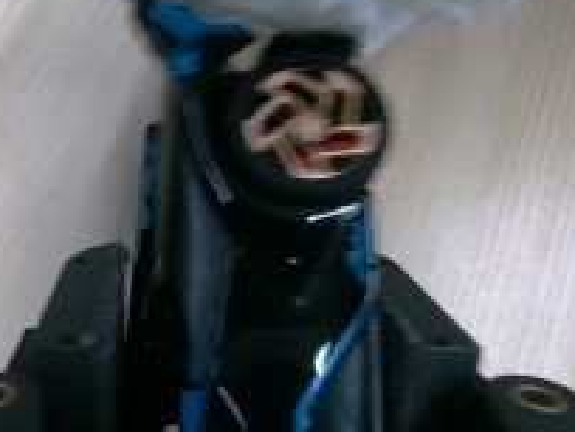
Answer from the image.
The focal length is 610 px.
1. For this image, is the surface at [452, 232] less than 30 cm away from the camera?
yes
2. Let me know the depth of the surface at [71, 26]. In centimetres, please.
16.1 cm
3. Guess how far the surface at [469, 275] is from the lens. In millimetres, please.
147 mm
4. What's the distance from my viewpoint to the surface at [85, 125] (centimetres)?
15.1 cm
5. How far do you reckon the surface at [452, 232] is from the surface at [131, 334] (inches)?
3.6 in
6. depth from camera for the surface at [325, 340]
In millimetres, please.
75 mm
